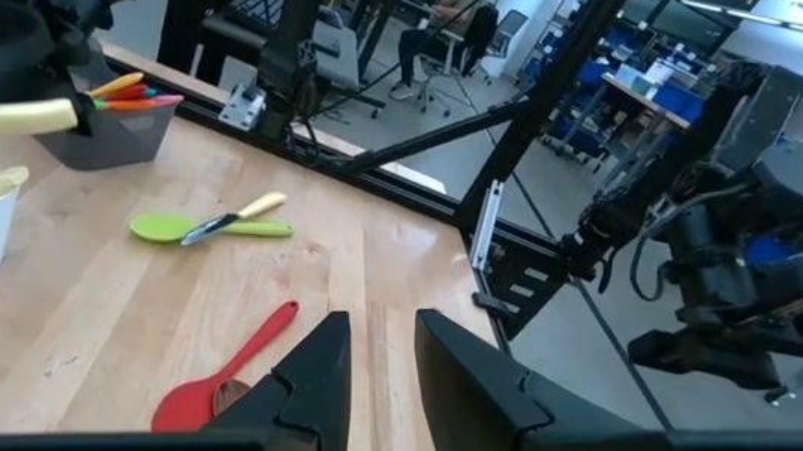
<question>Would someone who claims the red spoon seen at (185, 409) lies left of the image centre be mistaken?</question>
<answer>no</answer>
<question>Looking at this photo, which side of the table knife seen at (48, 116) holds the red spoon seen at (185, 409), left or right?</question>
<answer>right</answer>
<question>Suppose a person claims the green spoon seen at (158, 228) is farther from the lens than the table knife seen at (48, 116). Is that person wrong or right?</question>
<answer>right</answer>
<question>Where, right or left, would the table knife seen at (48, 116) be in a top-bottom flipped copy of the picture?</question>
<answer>left</answer>
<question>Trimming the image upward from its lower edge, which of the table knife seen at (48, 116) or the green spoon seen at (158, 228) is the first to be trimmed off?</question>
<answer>the green spoon</answer>
